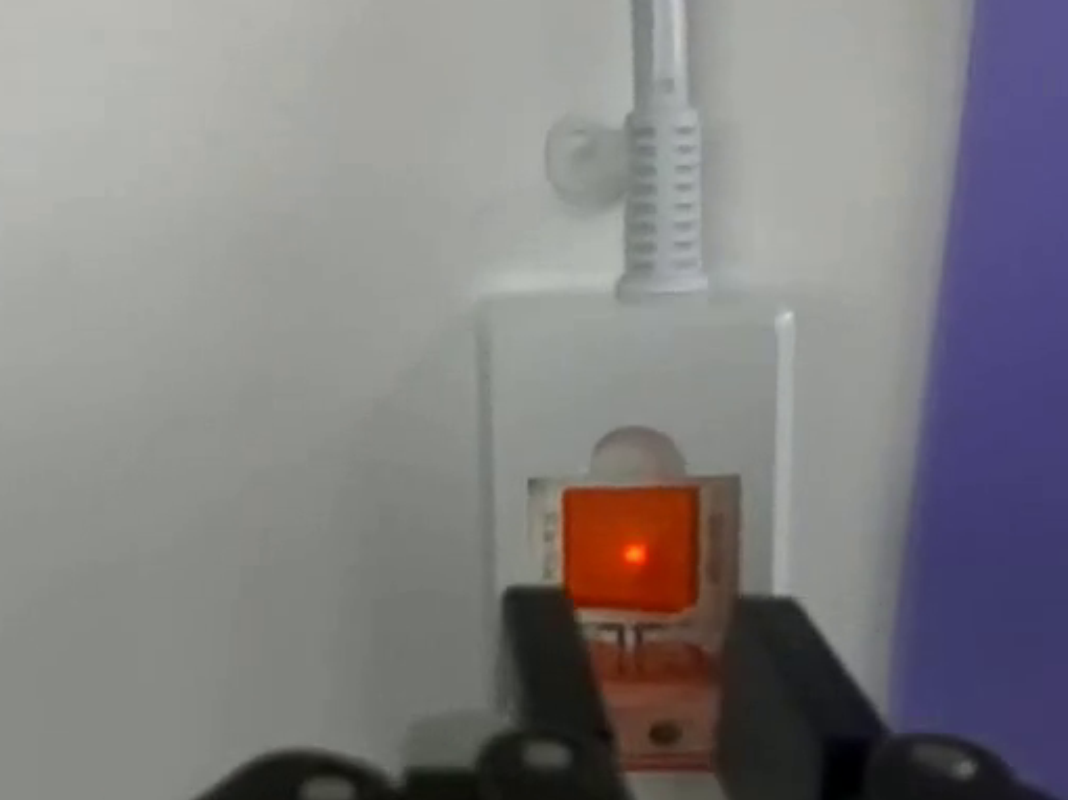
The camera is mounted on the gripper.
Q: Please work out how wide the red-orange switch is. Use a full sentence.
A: Measured across, the red-orange switch comes to 21 mm.
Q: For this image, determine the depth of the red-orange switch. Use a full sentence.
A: The estimated depth of the red-orange switch from the camera is 238 mm.
